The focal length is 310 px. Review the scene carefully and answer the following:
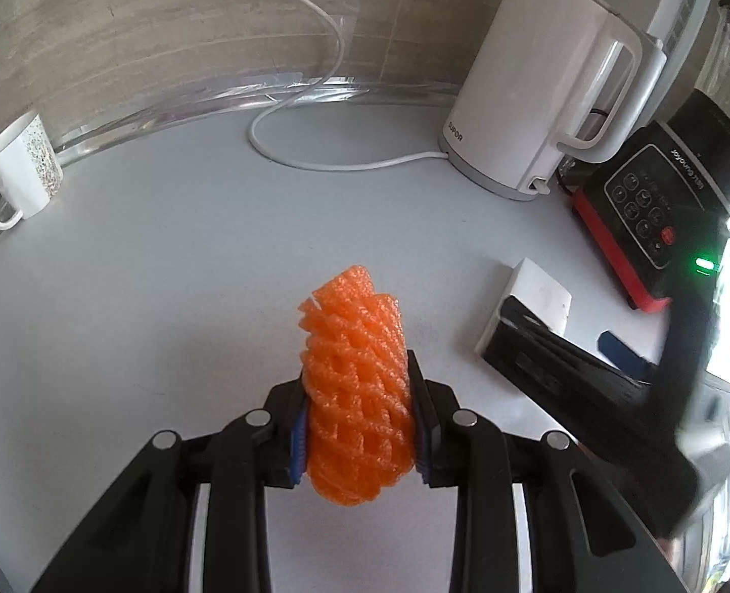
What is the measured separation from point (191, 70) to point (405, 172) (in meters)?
0.27

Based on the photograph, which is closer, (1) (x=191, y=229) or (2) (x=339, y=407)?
(2) (x=339, y=407)

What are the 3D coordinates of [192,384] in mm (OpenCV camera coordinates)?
(-104, 55, 164)

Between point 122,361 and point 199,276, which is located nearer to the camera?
point 122,361

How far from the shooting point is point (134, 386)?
0.500 feet

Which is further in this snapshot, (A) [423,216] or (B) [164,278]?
(A) [423,216]

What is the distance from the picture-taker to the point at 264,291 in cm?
20.4

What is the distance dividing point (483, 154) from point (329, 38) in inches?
8.92

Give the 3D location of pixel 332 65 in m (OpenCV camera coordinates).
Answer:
(-0.039, -0.286, 0.309)

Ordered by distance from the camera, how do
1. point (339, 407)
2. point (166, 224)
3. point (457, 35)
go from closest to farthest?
1. point (339, 407)
2. point (166, 224)
3. point (457, 35)

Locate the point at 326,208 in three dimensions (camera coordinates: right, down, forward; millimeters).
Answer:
(-32, -73, 249)

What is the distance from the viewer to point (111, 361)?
15.5 cm

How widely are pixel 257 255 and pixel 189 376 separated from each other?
0.10m

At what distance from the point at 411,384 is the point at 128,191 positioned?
0.977 ft

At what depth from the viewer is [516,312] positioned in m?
0.16

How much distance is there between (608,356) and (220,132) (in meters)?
0.42

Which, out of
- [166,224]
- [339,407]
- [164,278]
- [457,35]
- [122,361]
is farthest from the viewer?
[457,35]

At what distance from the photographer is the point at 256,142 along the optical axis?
0.27 metres

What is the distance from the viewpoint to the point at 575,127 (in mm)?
213

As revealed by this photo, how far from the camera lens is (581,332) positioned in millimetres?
242

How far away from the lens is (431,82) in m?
0.38

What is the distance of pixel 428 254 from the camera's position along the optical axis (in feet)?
0.81

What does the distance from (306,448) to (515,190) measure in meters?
0.32
